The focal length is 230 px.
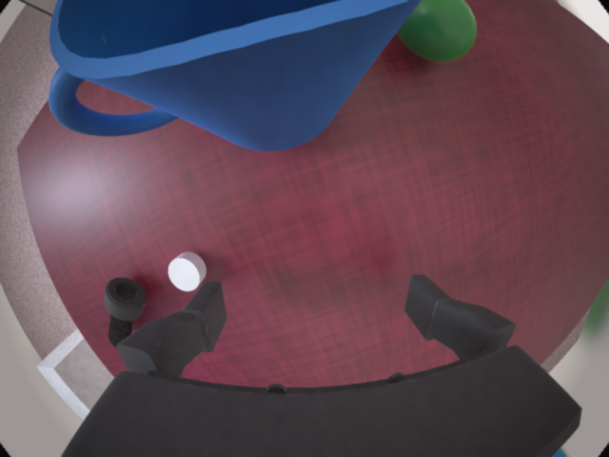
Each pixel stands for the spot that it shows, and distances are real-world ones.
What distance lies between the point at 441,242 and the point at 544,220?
0.144 metres

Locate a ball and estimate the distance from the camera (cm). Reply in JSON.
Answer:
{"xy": [440, 29], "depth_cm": 6.9}

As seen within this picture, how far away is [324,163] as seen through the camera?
123mm

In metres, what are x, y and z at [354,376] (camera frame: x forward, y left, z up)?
(0.161, -0.041, -0.122)

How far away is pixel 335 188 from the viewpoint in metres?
0.126

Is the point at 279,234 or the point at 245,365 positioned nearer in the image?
the point at 279,234

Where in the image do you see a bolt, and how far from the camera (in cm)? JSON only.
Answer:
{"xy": [123, 307], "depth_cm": 10.9}

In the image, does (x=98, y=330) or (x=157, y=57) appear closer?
(x=157, y=57)

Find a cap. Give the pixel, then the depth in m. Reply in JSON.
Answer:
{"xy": [186, 271], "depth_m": 0.122}

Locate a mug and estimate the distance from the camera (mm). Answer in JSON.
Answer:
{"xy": [219, 67], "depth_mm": 21}

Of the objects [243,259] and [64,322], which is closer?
[243,259]

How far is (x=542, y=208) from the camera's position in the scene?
5.31 inches

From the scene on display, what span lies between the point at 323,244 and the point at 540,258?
0.761 feet

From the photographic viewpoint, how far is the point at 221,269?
5.31 inches

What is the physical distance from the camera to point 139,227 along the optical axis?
12.6 centimetres

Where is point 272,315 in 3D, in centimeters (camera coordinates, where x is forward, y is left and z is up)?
(14.3, 2.1, -5.7)

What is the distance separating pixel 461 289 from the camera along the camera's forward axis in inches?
5.78

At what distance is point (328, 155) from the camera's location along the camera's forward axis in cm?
12.2

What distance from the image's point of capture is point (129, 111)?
108 millimetres

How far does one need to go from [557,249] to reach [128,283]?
16.15 inches
